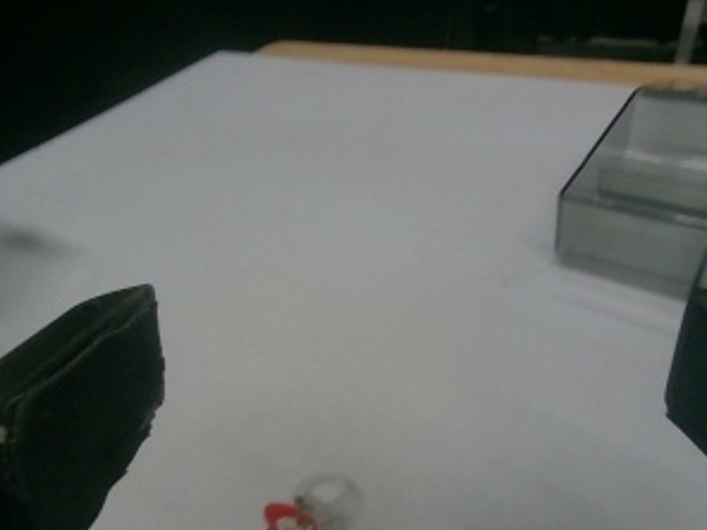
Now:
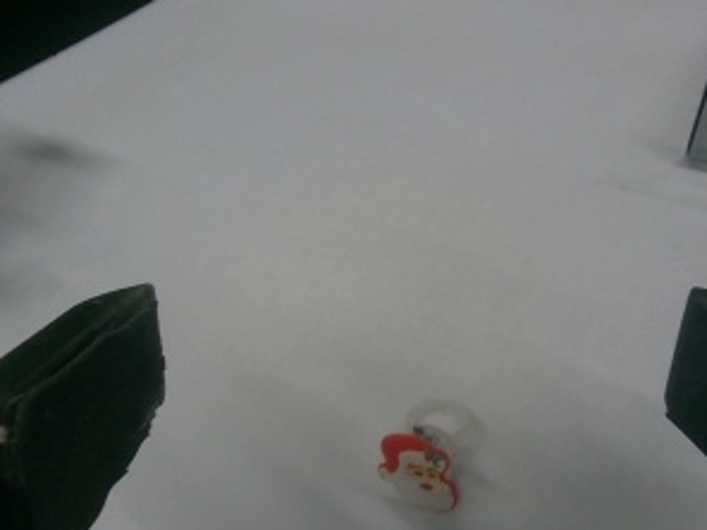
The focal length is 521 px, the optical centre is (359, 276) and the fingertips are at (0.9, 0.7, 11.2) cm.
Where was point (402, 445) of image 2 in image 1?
[279, 512]
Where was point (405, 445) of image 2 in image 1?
[282, 513]
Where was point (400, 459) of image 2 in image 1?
[278, 525]
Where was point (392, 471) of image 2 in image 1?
out of view
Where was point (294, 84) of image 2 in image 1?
[240, 182]
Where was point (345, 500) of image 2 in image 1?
out of view
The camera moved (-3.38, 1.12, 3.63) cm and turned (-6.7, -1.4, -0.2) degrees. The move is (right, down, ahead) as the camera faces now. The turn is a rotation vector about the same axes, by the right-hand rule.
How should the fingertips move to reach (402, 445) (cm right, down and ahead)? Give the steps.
In image 1: (279, 512)
Lens distortion: small
With the camera's turn undone = (279, 512) rotated by (6.7, 1.4, 0.2) degrees = (295, 441)
Shift in x = 295 - 402 = -107 px
Pixels from centre = 295 - 359 = -64 px
Depth = (focal length · move right - pixels from centre · move ahead) / shift = (521 · (-3.38) - (-64) · 3.63) / (-107) = (-1760.98 - (-232.32)) / (-107) = -1528.66 / (-107) = 14.3 cm
Right of the camera = (x - centre x) · depth / focal length = (402 - 359) · 14.3 / 521 = 1.2 cm
Down from the camera = (y - centre y) · depth / focal length = (445 - 276) · 14.3 / 521 = 4.6 cm
From the fingertips = (right, down, depth) - fingertips = (1.2, 4.6, 14.3) - (0.9, 0.7, 11.2) = (0.3, 3.9, 3.1) cm
Would closing now pinch that exact spot? no
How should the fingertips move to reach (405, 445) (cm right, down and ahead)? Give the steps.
In image 1: (282, 513)
Lens distortion: small
With the camera's turn undone = (282, 513) rotated by (6.7, 1.4, 0.2) degrees = (297, 442)
Shift in x = 297 - 405 = -108 px
Pixels from centre = 297 - 359 = -62 px
Depth = (focal length · move right - pixels from centre · move ahead) / shift = (521 · (-3.38) - (-62) · 3.63) / (-108) = (-1760.98 - (-225.06)) / (-108) = -1535.92 / (-108) = 14.2 cm
Right of the camera = (x - centre x) · depth / focal length = (405 - 359) · 14.2 / 521 = 1.3 cm
Down from the camera = (y - centre y) · depth / focal length = (445 - 276) · 14.2 / 521 = 4.6 cm
From the fingertips = (right, down, depth) - fingertips = (1.3, 4.6, 14.2) - (0.9, 0.7, 11.2) = (0.4, 3.9, 3.0) cm
Would closing now pinch that exact spot? no
